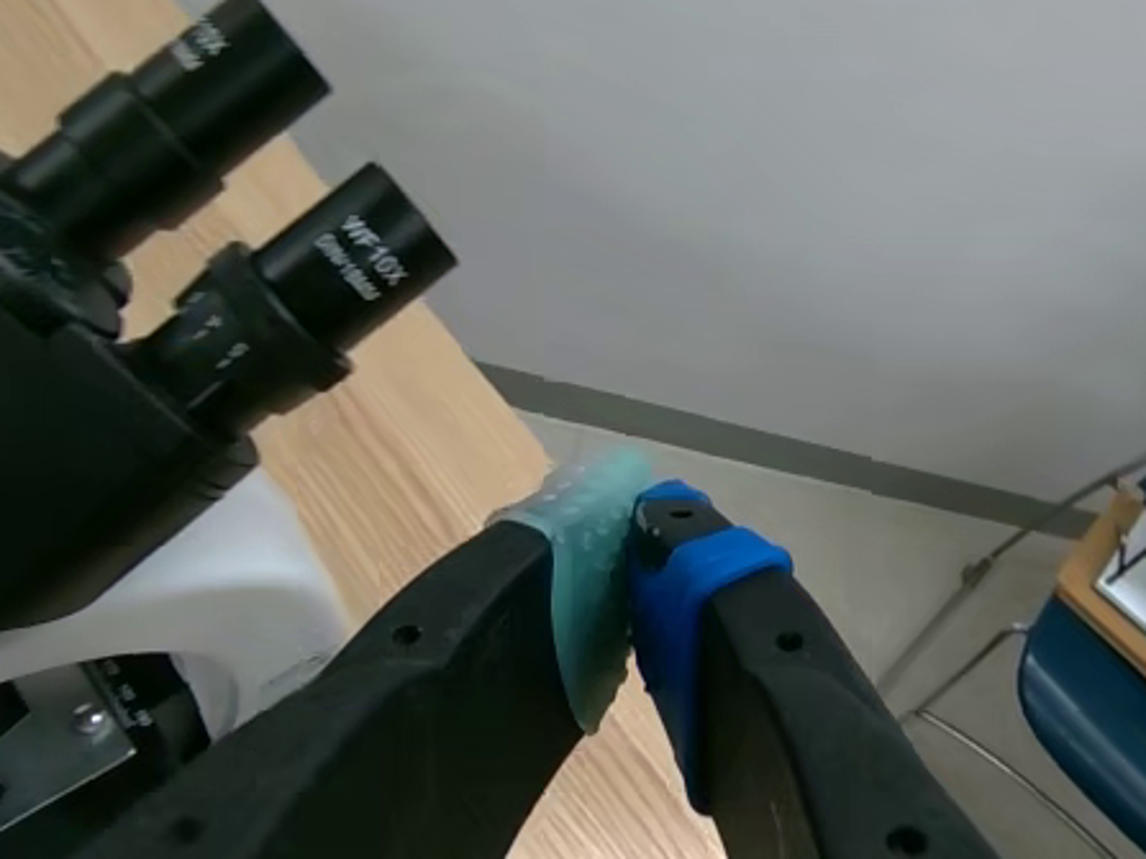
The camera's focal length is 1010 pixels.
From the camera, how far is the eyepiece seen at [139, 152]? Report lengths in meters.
0.22 m

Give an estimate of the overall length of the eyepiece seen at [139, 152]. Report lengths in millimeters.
66 mm

